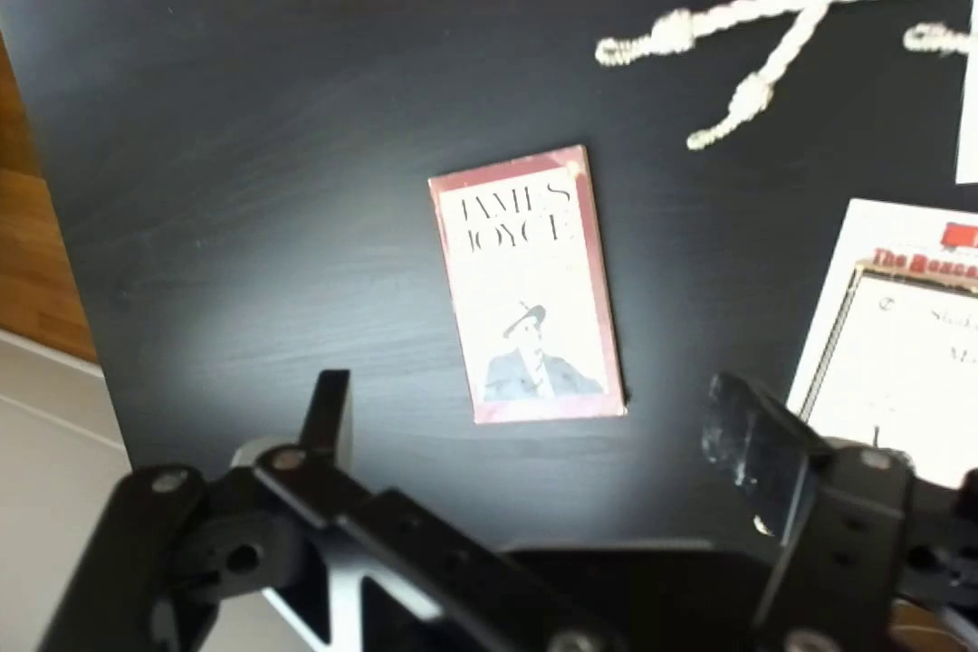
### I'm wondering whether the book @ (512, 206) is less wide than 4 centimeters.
no

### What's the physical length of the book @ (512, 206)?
185 millimeters

